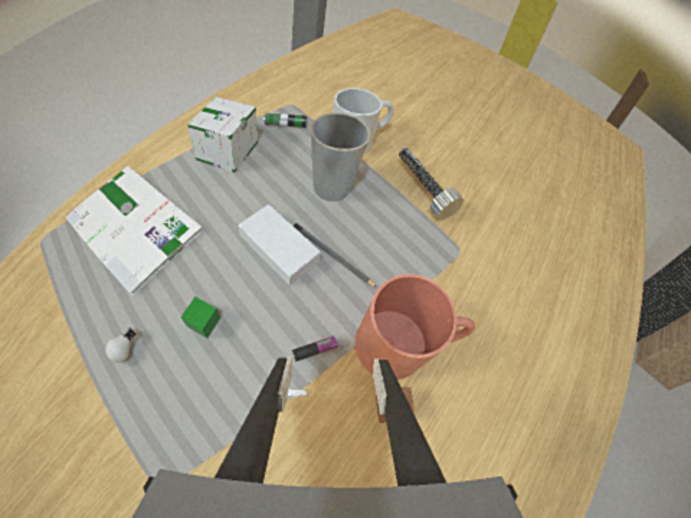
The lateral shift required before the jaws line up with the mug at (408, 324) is 0.087 m to the right.
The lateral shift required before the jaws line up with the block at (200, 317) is 0.145 m to the left.
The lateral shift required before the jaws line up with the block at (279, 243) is 0.067 m to the left.
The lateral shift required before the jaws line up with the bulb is 0.236 m to the left.
